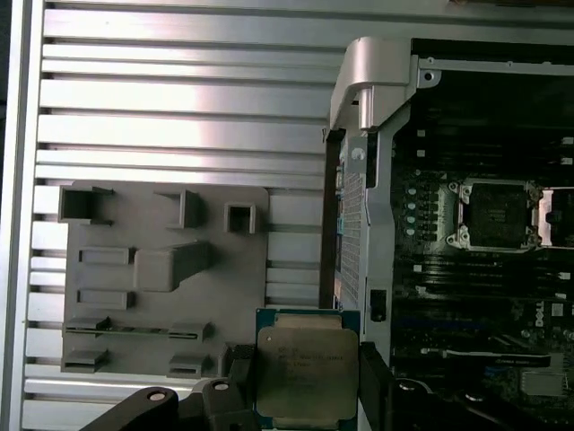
Q: Give the depth of the grey fixture located at (161, 268) relative to the camera.
A: Roughly 24.5 centimeters.
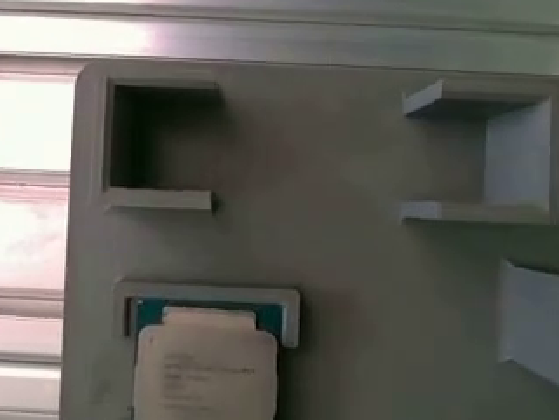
Q: Give the depth of point (23, 398) relative to the camera.
A: Roughly 22.8 centimeters.
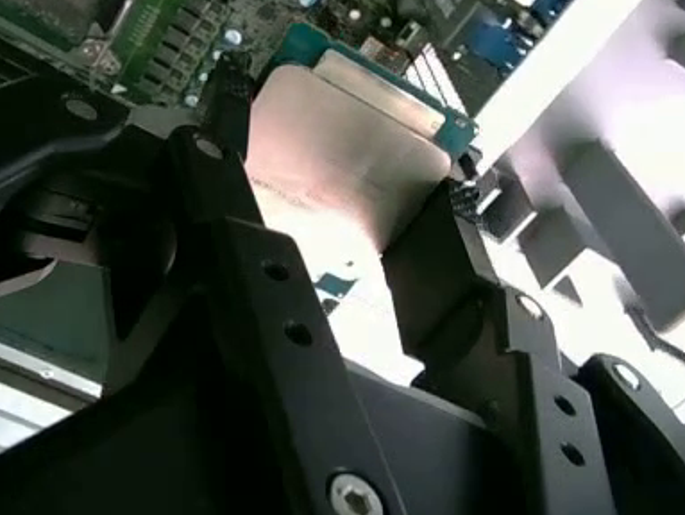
Q: Give the depth of the cpu located at (340, 179) relative to the camera.
A: Roughly 14.4 centimeters.
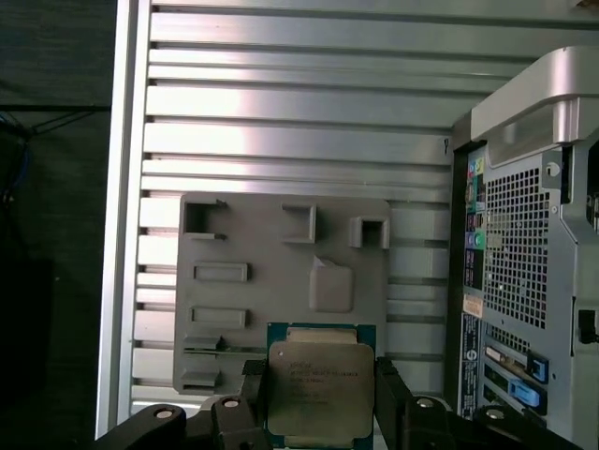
Q: Give the depth of the grey fixture plate located at (282, 282) relative to the camera.
A: Roughly 38.4 centimeters.
